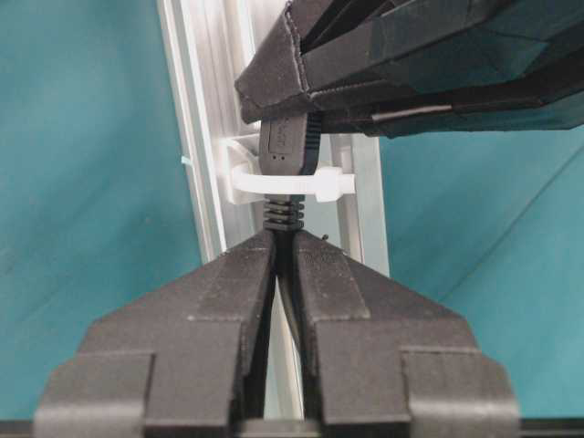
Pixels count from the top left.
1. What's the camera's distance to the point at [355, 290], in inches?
About 4.0 in
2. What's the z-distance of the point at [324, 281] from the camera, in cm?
About 10.7 cm
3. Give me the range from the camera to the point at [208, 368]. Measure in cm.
About 7.5 cm
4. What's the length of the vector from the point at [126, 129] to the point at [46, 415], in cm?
About 13.7 cm
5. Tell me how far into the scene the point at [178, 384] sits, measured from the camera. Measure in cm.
About 7.2 cm
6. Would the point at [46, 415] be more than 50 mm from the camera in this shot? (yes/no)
Yes
